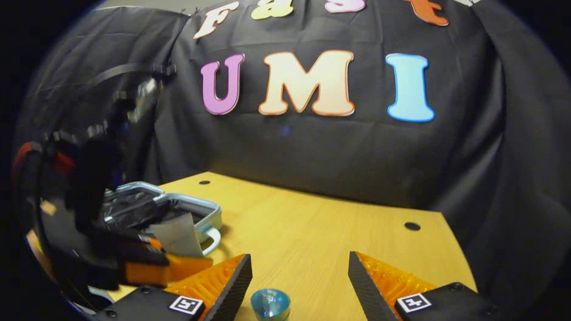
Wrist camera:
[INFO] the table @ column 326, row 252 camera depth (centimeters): 40.3
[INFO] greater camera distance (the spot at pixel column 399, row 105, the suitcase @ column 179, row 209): spot at pixel column 399, row 105
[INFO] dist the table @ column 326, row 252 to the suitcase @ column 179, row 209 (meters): 0.445
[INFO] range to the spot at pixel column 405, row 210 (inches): 23.5
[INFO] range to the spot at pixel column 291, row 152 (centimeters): 78.4
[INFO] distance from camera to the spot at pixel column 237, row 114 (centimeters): 85.1
